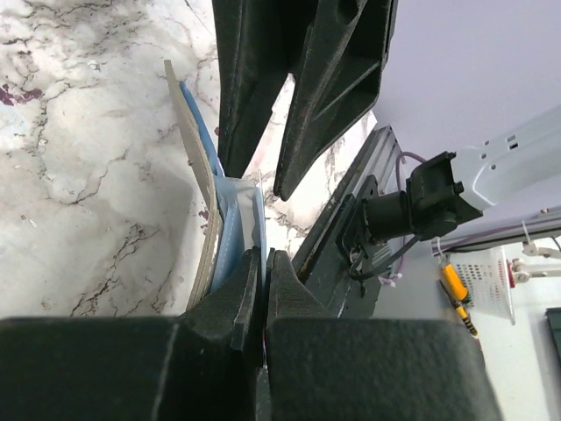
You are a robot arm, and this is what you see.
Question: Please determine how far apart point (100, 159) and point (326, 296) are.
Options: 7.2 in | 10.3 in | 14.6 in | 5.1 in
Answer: 10.3 in

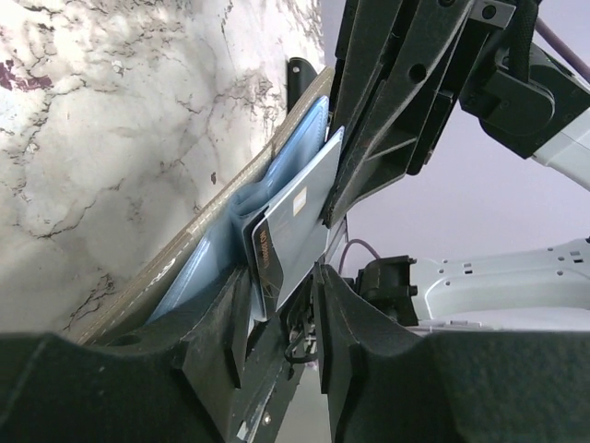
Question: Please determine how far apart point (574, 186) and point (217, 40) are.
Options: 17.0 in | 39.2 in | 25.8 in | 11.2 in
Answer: 25.8 in

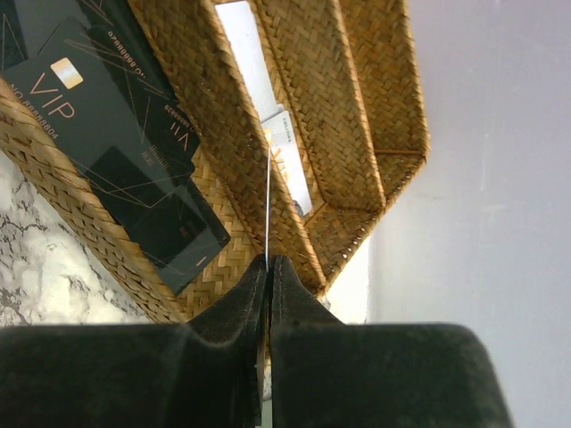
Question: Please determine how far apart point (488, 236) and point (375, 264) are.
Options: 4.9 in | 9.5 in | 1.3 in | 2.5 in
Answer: 4.9 in

